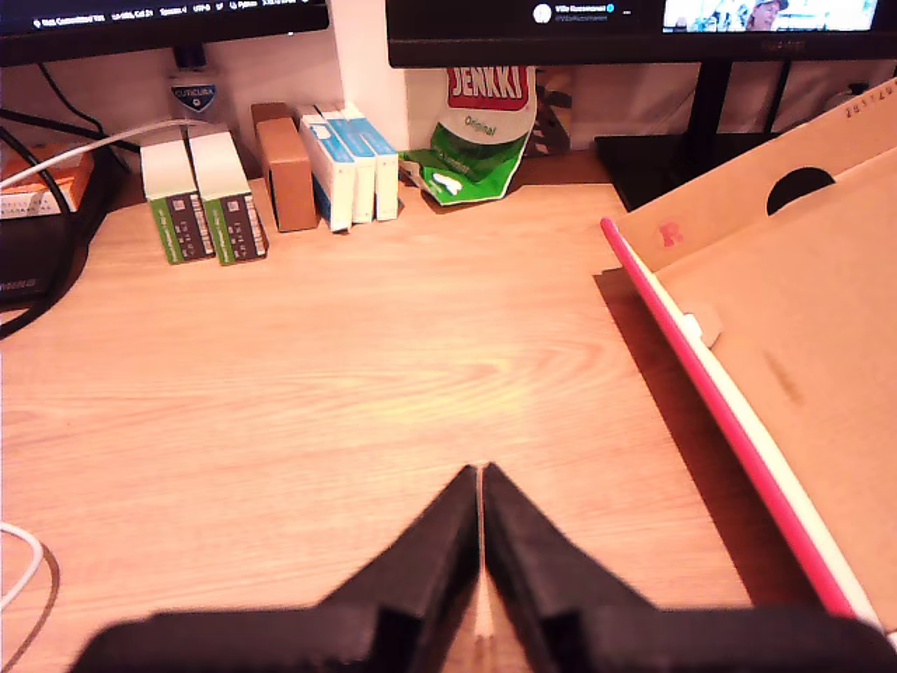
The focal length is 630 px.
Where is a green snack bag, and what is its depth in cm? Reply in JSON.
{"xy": [468, 164], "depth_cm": 54.6}
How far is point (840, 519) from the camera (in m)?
0.239
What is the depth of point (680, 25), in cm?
44.1
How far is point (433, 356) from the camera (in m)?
0.361
